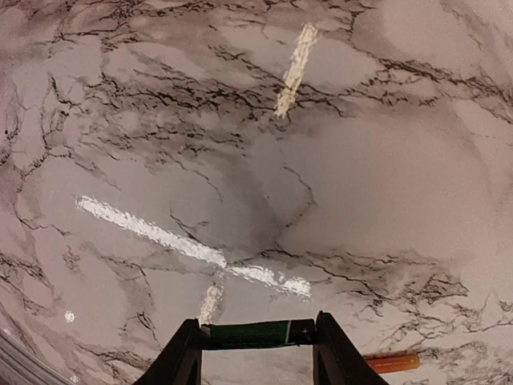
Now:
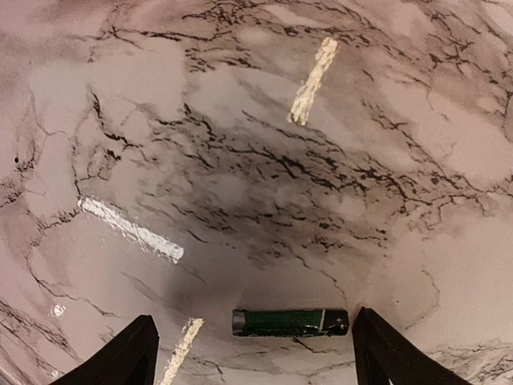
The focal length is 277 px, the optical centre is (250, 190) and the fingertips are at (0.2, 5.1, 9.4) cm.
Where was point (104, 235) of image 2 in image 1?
[61, 169]
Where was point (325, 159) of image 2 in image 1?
[186, 89]
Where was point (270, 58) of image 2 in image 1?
[148, 33]
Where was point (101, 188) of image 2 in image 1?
[58, 136]
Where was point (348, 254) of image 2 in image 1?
[213, 156]
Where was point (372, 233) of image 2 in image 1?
[228, 137]
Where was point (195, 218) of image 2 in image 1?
[111, 144]
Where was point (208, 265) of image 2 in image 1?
[122, 177]
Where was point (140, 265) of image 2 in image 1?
[82, 186]
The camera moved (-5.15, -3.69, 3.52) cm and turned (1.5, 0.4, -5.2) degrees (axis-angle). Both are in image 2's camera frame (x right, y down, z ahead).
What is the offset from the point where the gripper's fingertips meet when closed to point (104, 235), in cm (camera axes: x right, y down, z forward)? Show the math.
In image 1: (61, 169)
Lens distortion: too large to triangulate
Depth by eye ~ 10.0 cm
Right of the camera ~ -5.9 cm
Down from the camera ~ 1.8 cm
From the fingertips = (right, down, depth) - fingertips = (-5.9, 1.8, 10.0) - (0.2, 5.1, 9.4) = (-6.1, -3.3, 0.6) cm
Between the fingers? no
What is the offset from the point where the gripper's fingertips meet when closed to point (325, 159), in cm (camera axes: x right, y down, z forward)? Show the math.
In image 1: (186, 89)
Lens distortion: small
Corrected for the turn = (186, 89) rotated by (-1.5, -0.4, 5.2) degrees = (194, 92)
Shift in x = 194 - 325 = -131 px
Pixels from centre = 194 - 250 = -56 px
Depth = (focal length * move right - pixels from centre * move ahead) / shift = (277 * (-5.15) - (-56) * 3.52) / (-131) = (-1426.55 - (-197.12)) / (-131) = -1229.43 / (-131) = 9.4 cm
Right of the camera = (x - centre x) * depth / focal length = (325 - 250) * 9.4 / 277 = 2.5 cm
Down from the camera = (y - centre y) * depth / focal length = (159 - 190) * 9.4 / 277 = -1.1 cm
From the fingertips = (right, down, depth) - fingertips = (2.5, -1.1, 9.4) - (0.2, 5.1, 9.4) = (2.3, -6.2, 0.0) cm
Between the fingers? no
